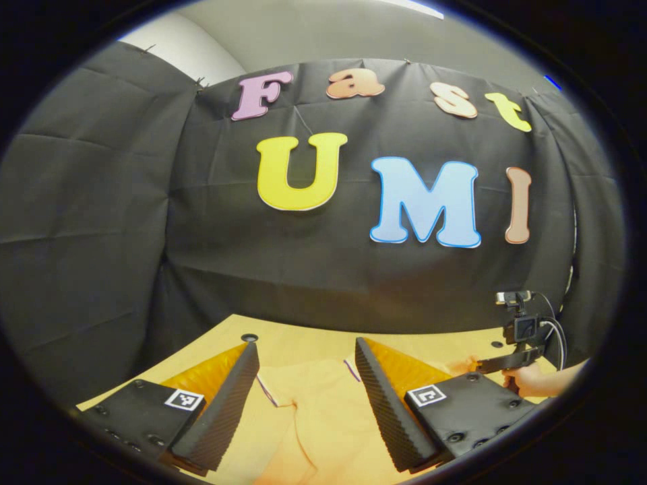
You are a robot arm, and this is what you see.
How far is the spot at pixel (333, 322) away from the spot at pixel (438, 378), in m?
approx 0.701 metres
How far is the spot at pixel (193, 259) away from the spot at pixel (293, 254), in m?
approx 0.475 metres
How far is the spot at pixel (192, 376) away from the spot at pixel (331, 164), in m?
approx 0.799 metres
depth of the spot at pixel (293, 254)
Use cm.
About 75.9 centimetres.
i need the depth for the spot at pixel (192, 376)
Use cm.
About 7.8 centimetres from the camera.
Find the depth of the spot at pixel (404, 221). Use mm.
The depth is 693 millimetres.
